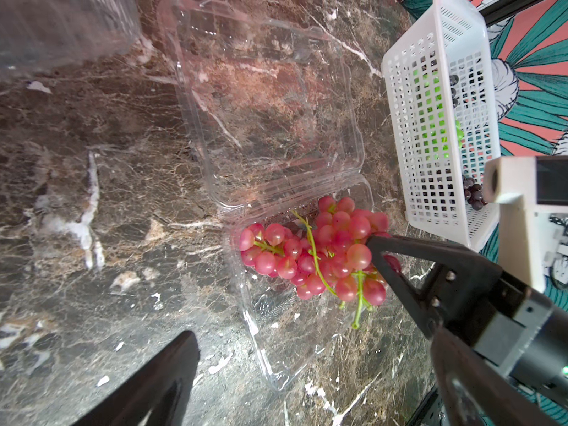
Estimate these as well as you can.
For the TCP to aim directly at the container seen at (265, 92), the required in-plane correction is 4.8 cm to the left and 7.5 cm up.
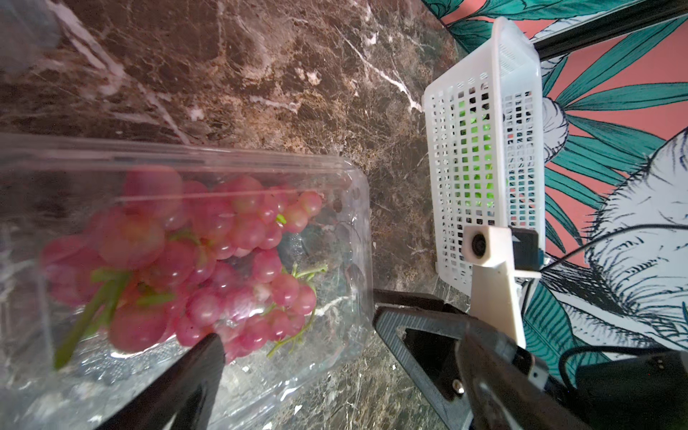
For the TCP to aim directly at the white basket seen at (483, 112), the required in-plane correction is 16.5 cm to the right and 5.6 cm up.
